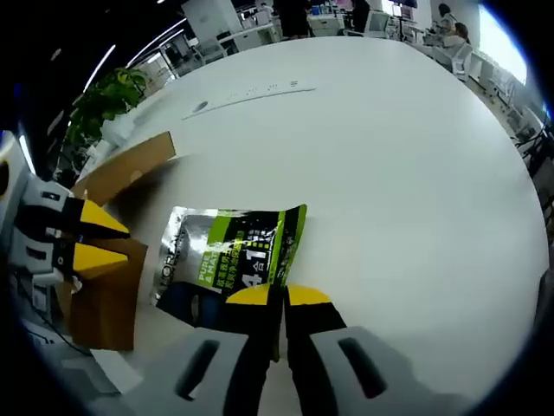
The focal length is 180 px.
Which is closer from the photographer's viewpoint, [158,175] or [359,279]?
[359,279]

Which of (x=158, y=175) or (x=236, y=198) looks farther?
(x=158, y=175)

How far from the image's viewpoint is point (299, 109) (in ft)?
0.761

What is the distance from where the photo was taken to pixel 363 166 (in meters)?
0.160

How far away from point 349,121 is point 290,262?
17.8 cm

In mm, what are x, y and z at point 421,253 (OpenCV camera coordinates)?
(115, 39, 107)

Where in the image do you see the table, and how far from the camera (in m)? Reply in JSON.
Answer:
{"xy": [397, 174], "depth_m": 0.146}

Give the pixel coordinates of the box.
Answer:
(113, 238)

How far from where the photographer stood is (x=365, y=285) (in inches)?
4.38

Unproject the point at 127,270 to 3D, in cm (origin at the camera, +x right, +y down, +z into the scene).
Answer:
(-17.5, 7.7, 14.9)

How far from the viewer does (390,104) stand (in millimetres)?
198

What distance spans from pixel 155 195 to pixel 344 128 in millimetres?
274

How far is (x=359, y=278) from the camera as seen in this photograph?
0.115 meters

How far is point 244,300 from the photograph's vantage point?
0.083 meters

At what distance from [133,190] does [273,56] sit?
21.07 inches

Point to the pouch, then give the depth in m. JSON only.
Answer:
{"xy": [233, 261], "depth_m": 0.146}

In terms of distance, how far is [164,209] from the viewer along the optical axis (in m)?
0.206

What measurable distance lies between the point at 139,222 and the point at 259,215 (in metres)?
0.194

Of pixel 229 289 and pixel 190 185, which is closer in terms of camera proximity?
pixel 229 289

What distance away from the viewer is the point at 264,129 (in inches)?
8.90
